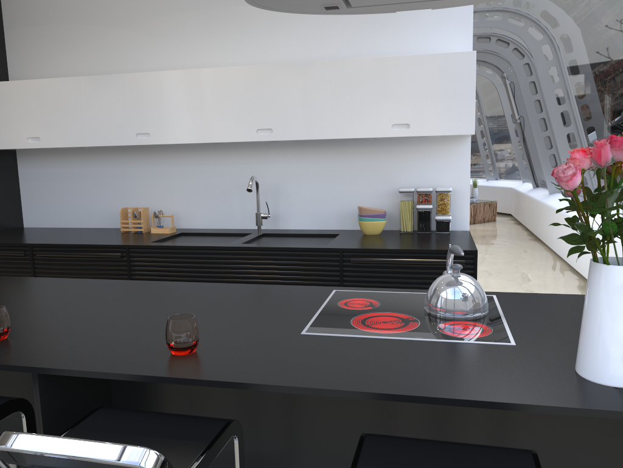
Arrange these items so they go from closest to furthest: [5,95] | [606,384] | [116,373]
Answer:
1. [606,384]
2. [116,373]
3. [5,95]

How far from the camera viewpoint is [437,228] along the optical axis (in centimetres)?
375

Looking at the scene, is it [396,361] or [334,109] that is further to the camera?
[334,109]

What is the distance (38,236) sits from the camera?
4.11 metres

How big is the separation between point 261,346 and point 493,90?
459 inches

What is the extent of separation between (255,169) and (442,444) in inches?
124

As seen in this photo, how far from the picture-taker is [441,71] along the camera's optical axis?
3.43 metres

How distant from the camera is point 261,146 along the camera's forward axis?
4120mm

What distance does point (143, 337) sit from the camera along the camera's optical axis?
171 cm

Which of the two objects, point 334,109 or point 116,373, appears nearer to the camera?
point 116,373

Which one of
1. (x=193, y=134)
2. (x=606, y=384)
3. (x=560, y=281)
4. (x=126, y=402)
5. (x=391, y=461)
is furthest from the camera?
(x=560, y=281)

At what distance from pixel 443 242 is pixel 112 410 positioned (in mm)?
2391

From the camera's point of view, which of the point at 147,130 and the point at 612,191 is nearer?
the point at 612,191

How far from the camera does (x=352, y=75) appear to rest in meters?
3.55

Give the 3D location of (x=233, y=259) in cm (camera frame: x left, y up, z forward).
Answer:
(49, -16, 344)

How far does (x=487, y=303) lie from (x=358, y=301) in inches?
18.4

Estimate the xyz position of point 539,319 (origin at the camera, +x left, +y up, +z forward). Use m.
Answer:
(-0.76, -0.28, 1.79)

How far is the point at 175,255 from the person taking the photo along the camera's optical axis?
3.52 metres

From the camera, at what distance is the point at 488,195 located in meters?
12.5

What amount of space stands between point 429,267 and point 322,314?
1.43 metres

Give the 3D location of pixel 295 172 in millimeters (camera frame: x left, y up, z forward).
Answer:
(122, 468, 4088)

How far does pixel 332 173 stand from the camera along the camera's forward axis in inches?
159

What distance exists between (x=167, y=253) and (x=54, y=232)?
1353mm
